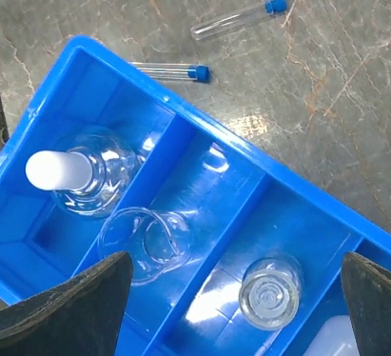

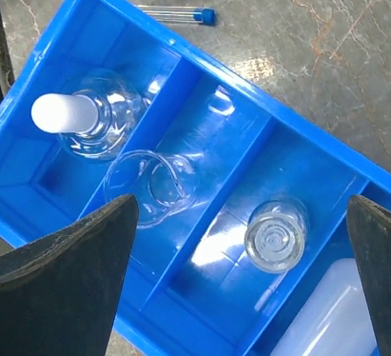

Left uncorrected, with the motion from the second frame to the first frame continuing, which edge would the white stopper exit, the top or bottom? Bottom.
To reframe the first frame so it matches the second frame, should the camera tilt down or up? Down.
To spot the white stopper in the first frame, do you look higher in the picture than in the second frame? No.
